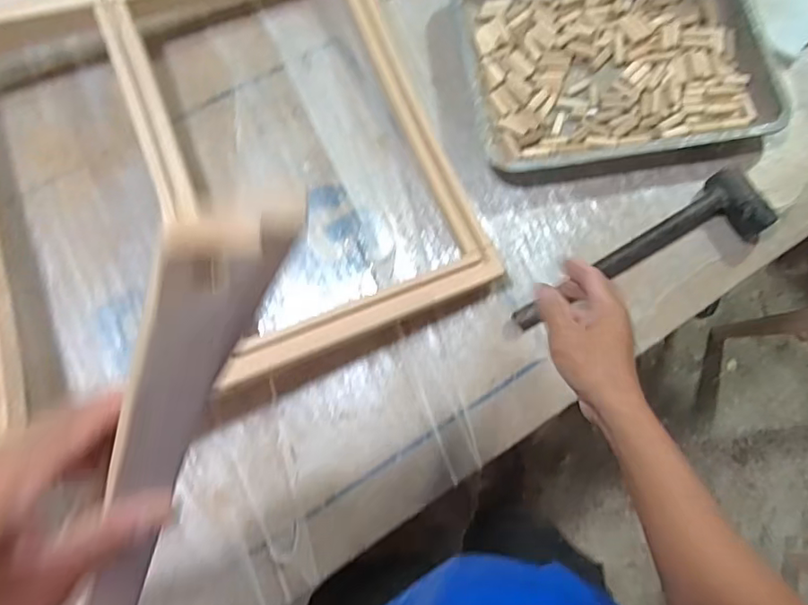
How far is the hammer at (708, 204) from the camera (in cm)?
65.3
